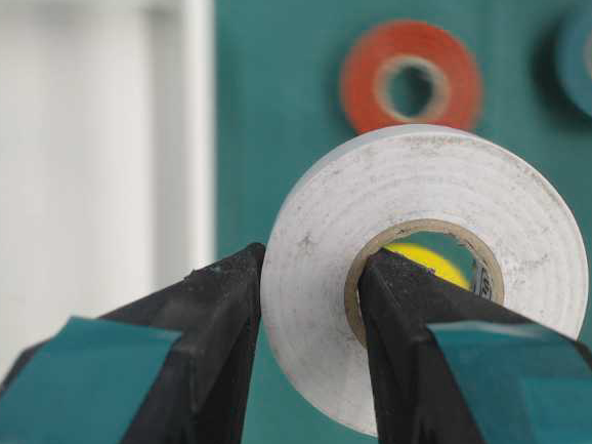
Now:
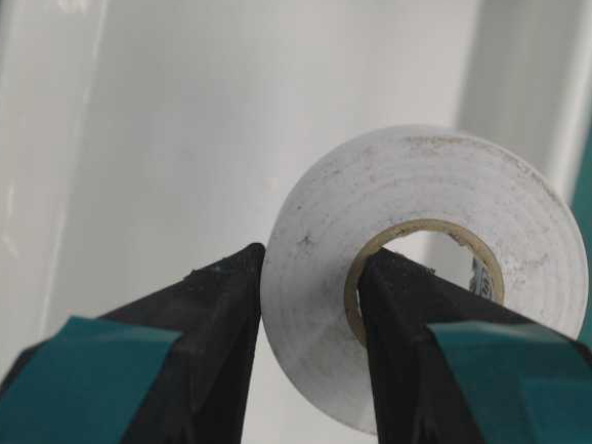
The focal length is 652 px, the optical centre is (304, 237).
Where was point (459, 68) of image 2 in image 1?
[149, 104]
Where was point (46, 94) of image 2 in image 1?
out of view
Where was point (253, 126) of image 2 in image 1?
[10, 172]
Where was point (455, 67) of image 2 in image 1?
[145, 104]
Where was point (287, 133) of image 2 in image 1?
[35, 173]
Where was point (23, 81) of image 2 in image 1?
out of view
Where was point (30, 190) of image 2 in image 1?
out of view
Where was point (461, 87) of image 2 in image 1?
[153, 118]
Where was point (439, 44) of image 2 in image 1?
[131, 90]
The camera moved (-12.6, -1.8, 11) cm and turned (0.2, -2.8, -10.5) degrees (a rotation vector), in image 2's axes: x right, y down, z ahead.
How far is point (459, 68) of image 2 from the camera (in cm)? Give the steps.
Same point in image 1: (149, 104)
Lens distortion: small
Without the rotation = (149, 104) rotated by (-0.2, 2.8, 10.5) degrees = (208, 85)
Parallax in x = 208 − 459 = -251 px
Pixels from centre = 208 − 304 = -96 px
Depth = (focal length × move right − pixels from centre × move ahead) / parallax = (652 × (-12.6) − (-96) × 11) / (-251) = (-8215.2 − (-1056)) / (-251) = -7159.2 / (-251) = 28.5 cm
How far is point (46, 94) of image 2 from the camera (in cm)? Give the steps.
Same point in image 1: out of view, so can't triangulate
Depth by eye ≈ 27.5 cm
